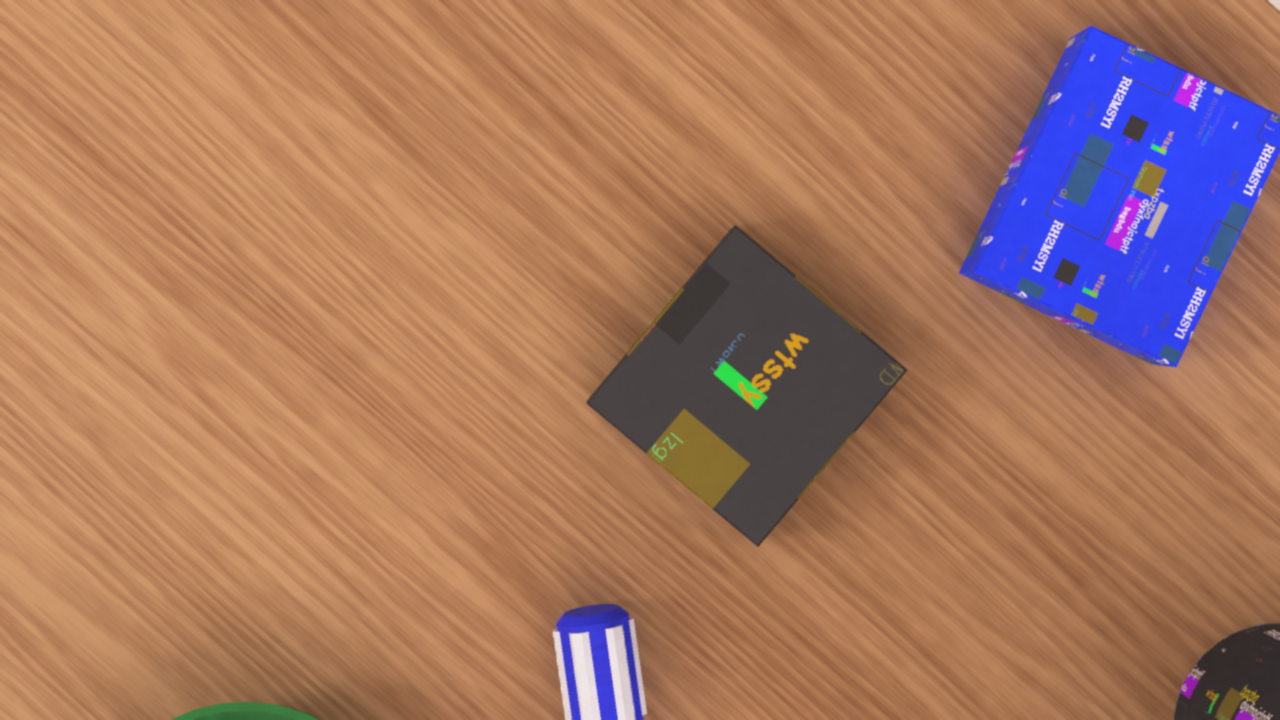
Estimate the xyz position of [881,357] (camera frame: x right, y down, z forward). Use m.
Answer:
(0.082, -0.001, 0.559)

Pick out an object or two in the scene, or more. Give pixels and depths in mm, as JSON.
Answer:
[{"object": "box", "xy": [746, 386], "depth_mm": 560}]

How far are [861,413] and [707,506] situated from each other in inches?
2.65

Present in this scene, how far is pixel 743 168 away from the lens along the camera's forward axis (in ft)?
1.915

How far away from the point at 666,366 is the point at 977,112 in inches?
5.66

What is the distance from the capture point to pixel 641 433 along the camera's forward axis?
1.838 feet

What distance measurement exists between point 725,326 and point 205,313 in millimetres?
185

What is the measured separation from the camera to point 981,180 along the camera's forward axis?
0.584m

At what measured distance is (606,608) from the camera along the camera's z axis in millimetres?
574

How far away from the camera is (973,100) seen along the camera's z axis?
583 millimetres

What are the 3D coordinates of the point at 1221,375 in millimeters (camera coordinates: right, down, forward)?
(206, 5, 586)

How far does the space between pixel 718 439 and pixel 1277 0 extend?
87.2cm

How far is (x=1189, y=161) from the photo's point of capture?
0.555 meters

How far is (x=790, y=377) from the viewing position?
56.0 centimetres

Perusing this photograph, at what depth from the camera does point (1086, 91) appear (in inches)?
21.83
